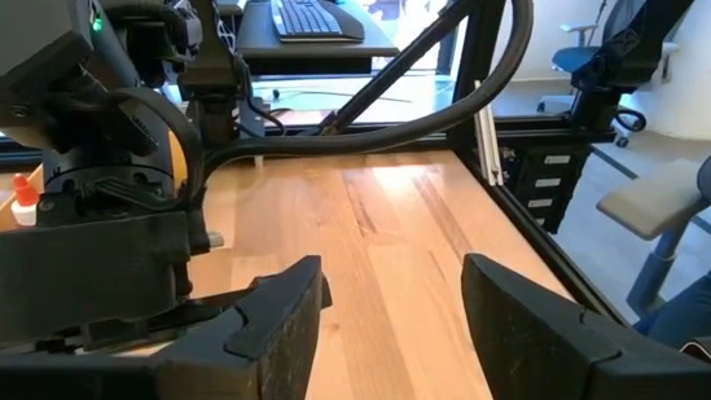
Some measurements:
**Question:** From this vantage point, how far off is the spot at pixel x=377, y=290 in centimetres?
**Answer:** 40.4

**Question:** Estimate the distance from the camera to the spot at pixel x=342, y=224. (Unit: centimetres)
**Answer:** 48.6

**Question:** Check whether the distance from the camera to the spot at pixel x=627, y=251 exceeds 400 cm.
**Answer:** nope

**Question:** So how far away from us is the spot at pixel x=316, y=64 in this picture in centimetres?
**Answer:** 86.3

